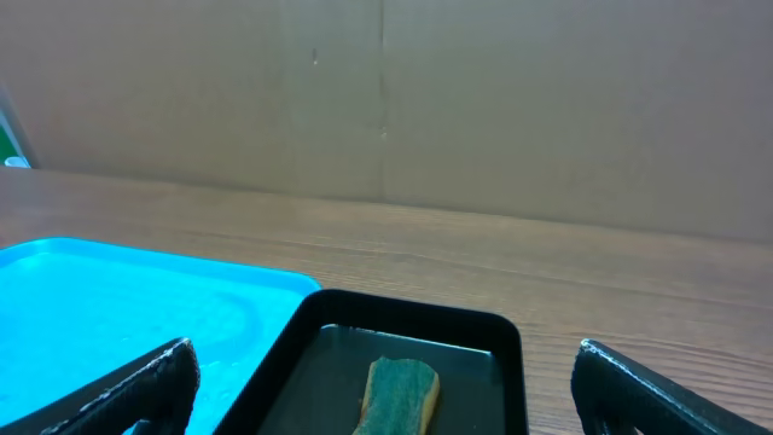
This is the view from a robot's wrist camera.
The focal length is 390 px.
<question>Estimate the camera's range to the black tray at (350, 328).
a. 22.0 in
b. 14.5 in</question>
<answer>b. 14.5 in</answer>
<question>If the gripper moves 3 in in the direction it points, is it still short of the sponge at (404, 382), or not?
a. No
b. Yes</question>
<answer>b. Yes</answer>
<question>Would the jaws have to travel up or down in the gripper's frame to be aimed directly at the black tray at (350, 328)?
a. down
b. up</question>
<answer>a. down</answer>
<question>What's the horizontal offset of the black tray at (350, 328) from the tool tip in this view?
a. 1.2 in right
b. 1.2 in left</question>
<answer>b. 1.2 in left</answer>
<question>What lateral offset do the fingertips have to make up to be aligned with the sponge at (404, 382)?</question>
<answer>0.6 in right.</answer>
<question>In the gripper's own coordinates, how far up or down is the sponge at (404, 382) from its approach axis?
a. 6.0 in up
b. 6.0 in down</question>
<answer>b. 6.0 in down</answer>
